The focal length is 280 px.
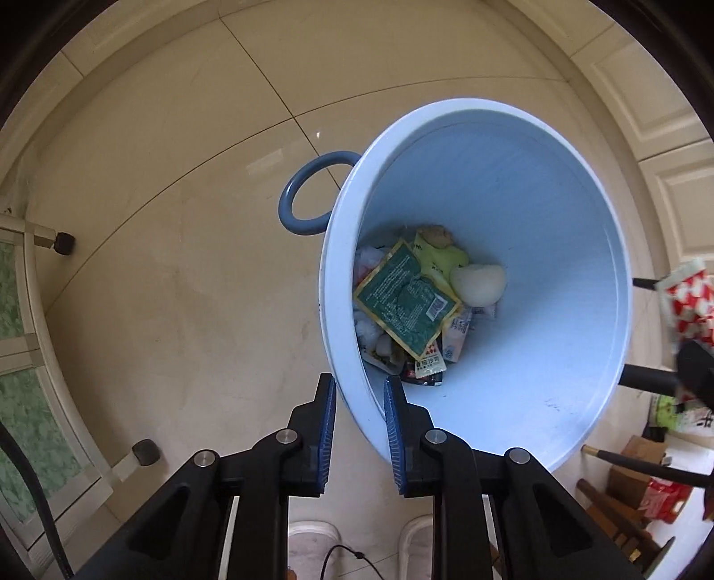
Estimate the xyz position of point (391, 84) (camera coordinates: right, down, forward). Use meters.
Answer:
(0.054, -0.373, 0.341)

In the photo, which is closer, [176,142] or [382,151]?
[382,151]

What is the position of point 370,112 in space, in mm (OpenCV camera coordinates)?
(18, -297, 336)

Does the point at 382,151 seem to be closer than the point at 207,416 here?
Yes

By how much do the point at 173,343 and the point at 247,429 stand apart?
0.138 metres

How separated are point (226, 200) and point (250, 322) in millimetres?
154

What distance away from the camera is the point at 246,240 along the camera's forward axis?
0.298 metres

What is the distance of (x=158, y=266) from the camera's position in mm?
280

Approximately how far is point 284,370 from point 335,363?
8.51 inches

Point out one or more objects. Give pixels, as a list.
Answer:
- ring handle (304,192)
- light blue bin (513,188)

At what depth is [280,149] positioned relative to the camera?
306 millimetres

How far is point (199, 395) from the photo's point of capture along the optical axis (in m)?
0.287

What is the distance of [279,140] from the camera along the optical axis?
30.6 cm

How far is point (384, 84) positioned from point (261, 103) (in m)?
0.200

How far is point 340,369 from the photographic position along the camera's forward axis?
0.354ft

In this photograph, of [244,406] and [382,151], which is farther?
[244,406]

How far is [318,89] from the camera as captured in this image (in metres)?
0.322

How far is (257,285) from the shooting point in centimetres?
29.9
